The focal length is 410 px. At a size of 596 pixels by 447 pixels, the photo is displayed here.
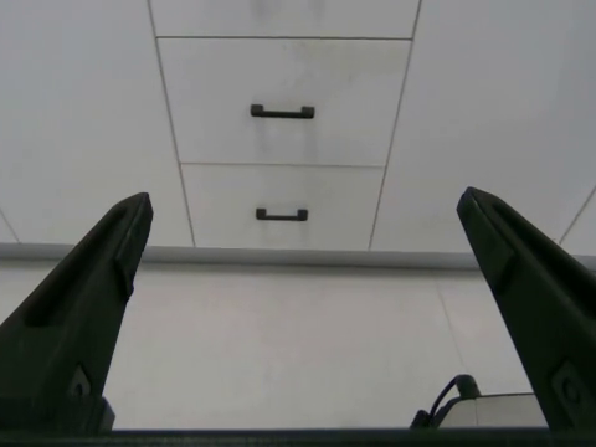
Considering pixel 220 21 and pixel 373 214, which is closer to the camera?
pixel 220 21

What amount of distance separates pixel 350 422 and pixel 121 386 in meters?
0.42

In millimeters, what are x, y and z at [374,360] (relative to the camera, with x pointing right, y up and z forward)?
(150, -271, 793)

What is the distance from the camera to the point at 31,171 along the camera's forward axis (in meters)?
0.73

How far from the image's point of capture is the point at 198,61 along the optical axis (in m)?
0.61

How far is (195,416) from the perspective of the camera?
2.301 feet

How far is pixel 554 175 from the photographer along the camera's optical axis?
0.75 meters

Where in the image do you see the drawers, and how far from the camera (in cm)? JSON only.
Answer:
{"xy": [283, 75], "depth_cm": 62.4}

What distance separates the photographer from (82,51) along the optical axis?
0.60 metres

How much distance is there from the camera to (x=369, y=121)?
26.51 inches

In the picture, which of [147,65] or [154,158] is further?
[154,158]

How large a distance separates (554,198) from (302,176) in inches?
18.91

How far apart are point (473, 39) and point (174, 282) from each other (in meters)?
0.73

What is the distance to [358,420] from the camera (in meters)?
0.71

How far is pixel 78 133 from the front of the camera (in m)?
0.68

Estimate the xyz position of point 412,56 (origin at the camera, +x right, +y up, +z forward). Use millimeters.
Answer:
(170, 247, 610)

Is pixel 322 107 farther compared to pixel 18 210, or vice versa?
pixel 18 210

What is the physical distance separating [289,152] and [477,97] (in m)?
0.31
